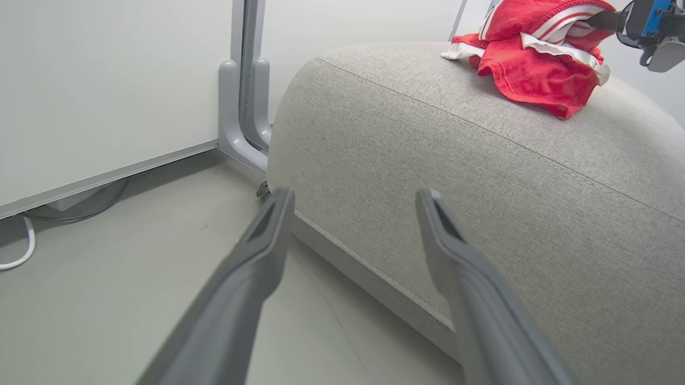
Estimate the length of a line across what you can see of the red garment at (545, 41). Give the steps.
Real size ≈ 14.8 cm
Opposite edges: (494, 8), (605, 80)
Apparent size = √((605 − 494)² + (80 − 8)²) = 132 px
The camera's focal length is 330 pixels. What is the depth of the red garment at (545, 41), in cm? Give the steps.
Distance from the camera = focal length × real size ÷ apparent size = 330 × 14.8 ÷ 132 = 37.0 cm
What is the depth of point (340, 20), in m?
0.818
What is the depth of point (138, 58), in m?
0.476
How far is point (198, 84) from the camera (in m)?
0.582
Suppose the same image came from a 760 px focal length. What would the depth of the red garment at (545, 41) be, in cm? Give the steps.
Distance from the camera = focal length × real size ÷ apparent size = 760 × 14.8 ÷ 132 = 85.2 cm
